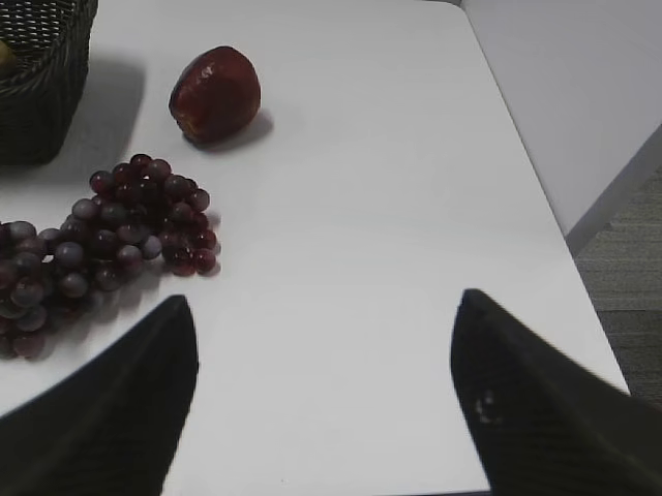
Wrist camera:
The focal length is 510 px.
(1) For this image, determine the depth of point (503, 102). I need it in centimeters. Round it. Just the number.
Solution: 58
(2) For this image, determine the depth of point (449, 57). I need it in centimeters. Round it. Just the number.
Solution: 63
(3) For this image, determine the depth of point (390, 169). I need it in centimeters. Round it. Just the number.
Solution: 49
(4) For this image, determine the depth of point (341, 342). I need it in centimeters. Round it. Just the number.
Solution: 37
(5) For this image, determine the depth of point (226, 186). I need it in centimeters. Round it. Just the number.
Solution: 46
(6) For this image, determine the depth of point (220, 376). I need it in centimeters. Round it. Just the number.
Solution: 35
